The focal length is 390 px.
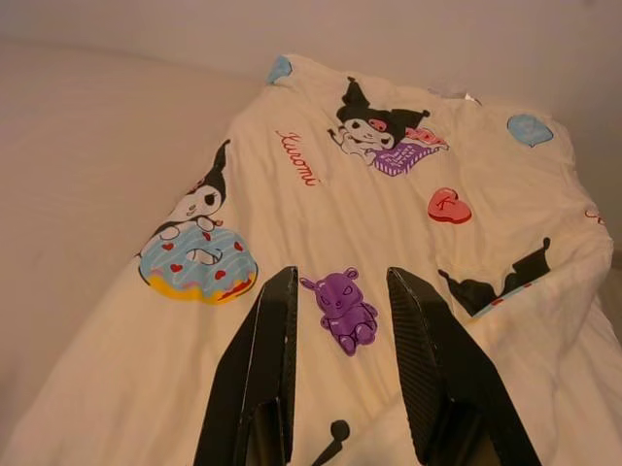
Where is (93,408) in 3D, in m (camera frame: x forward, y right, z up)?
(0.358, -0.193, -0.159)

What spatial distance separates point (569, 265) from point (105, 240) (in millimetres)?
596

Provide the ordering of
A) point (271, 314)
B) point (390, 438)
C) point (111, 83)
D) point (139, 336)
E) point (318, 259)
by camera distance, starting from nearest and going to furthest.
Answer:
1. point (271, 314)
2. point (390, 438)
3. point (139, 336)
4. point (318, 259)
5. point (111, 83)

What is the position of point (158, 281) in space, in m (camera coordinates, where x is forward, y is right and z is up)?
(0.454, -0.171, -0.057)

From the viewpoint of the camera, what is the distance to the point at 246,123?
0.716 metres

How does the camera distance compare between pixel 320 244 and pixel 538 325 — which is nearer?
pixel 538 325

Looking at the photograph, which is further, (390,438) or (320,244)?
(320,244)

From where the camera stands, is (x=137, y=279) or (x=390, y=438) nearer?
(x=390, y=438)

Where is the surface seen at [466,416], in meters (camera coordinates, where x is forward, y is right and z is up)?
(0.068, 0.027, -0.032)

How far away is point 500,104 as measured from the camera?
869 mm

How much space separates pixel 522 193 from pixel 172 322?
1.898 ft

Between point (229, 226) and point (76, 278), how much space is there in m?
0.192

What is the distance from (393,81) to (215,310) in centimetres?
67.8

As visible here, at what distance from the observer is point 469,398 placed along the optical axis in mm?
68

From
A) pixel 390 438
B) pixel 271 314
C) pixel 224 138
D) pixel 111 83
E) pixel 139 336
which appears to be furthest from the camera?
pixel 111 83

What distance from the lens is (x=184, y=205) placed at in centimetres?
54.2

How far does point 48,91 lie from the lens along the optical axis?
0.805 meters

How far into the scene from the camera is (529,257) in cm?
55.4

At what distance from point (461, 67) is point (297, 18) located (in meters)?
0.363

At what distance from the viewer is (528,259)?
0.552 m

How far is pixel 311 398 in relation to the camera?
1.310 feet

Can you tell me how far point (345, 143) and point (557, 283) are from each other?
420mm

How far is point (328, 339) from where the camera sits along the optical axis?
448mm
